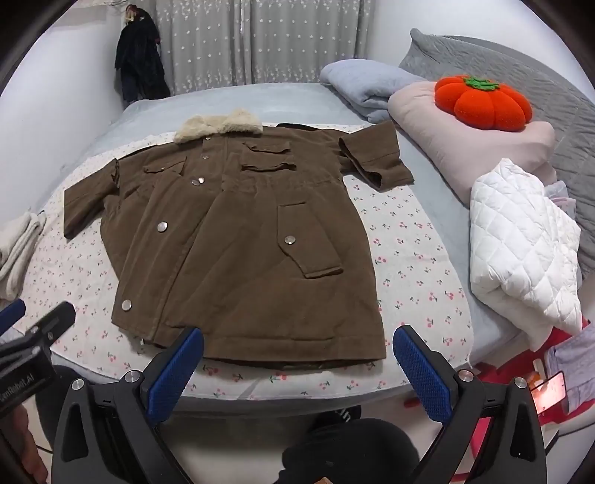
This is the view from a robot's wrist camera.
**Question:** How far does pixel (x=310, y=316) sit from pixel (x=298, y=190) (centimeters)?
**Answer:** Approximately 23.2cm.

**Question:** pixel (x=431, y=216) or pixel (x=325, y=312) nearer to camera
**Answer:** Pixel (x=325, y=312) is closer to the camera.

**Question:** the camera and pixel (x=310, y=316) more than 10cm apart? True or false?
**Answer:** True

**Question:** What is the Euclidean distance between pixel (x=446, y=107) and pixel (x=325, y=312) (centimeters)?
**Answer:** Close to 73.5cm.

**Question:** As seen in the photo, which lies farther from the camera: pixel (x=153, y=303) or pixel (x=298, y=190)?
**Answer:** Pixel (x=298, y=190) is deeper.

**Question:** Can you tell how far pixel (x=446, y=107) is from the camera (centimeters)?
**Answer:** 49.1cm from the camera.

